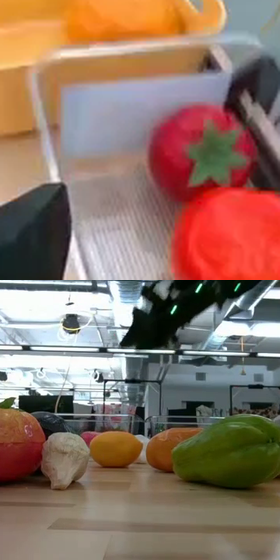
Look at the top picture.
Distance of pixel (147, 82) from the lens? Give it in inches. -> 14.4 inches from the camera.
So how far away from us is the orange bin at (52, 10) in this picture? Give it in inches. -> Approximately 19.9 inches.
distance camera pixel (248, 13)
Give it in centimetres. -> Roughly 207.3 centimetres.
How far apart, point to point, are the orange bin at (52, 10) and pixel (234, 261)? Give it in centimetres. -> 29.2 centimetres or so.
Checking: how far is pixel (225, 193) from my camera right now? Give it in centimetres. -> 33.3 centimetres.
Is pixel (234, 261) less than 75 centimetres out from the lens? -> Yes.
